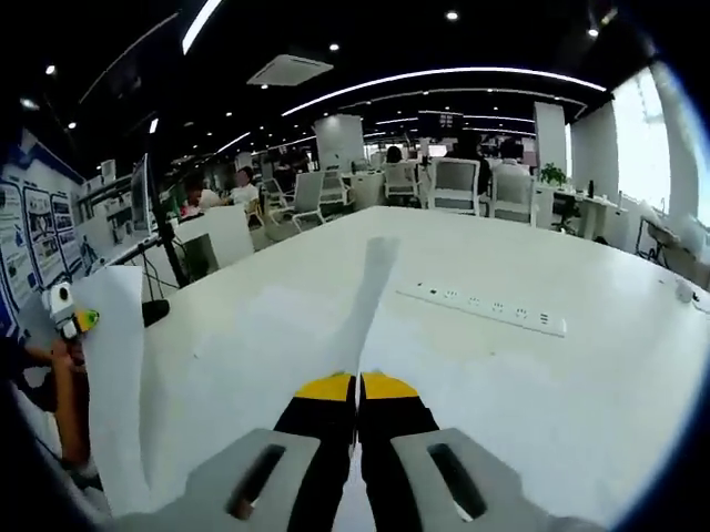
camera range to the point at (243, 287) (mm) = 461
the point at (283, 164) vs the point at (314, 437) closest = point at (314, 437)
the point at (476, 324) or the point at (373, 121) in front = point at (476, 324)
